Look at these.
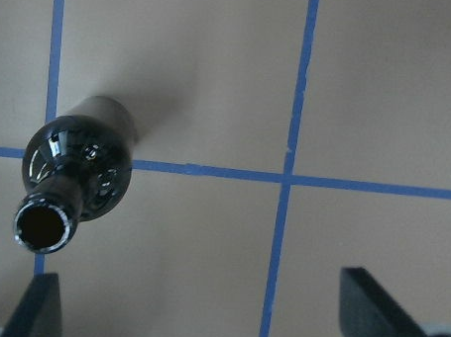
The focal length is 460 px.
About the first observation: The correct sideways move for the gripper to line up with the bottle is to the left.
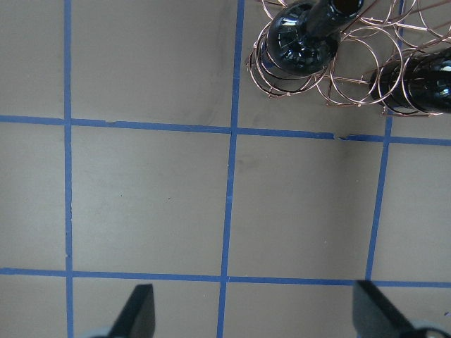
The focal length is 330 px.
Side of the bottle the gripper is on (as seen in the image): left
